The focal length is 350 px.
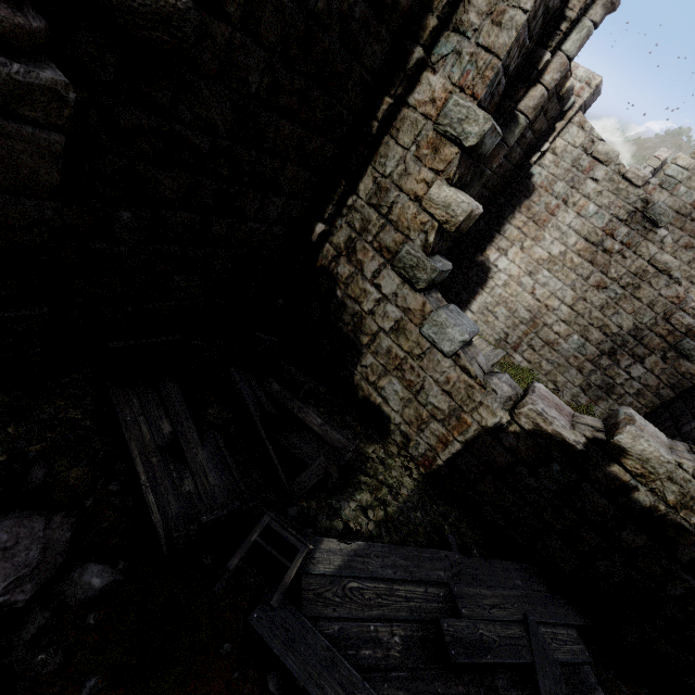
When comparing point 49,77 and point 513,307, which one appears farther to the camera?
point 513,307

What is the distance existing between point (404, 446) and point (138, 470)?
419 cm

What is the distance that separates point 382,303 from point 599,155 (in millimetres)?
10482

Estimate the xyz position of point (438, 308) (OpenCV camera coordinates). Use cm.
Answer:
(142, -60, 543)

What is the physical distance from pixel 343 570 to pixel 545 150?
13.7 metres

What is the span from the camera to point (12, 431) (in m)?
3.56

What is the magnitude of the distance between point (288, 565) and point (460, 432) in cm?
340

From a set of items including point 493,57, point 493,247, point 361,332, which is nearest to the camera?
point 493,57

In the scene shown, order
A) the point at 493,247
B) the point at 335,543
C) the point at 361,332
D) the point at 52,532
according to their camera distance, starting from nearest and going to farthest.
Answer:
the point at 52,532, the point at 335,543, the point at 361,332, the point at 493,247

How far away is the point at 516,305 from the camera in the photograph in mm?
13164

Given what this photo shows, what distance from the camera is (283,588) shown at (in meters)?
3.11

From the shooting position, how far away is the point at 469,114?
4621mm

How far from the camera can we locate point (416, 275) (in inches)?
213

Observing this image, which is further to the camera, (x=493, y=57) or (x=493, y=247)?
(x=493, y=247)

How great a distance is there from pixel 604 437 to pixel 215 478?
4962 mm

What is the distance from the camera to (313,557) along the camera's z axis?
380 cm

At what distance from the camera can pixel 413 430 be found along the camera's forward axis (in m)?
6.05

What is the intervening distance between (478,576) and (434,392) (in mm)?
2575

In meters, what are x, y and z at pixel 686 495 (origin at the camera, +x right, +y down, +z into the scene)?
(4.15, 1.81, 4.25)

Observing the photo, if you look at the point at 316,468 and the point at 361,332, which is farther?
the point at 361,332

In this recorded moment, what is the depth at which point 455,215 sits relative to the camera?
498cm

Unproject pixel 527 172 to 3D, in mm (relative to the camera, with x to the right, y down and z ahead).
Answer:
(6255, -6104, 12094)

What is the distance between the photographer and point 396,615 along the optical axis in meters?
3.77
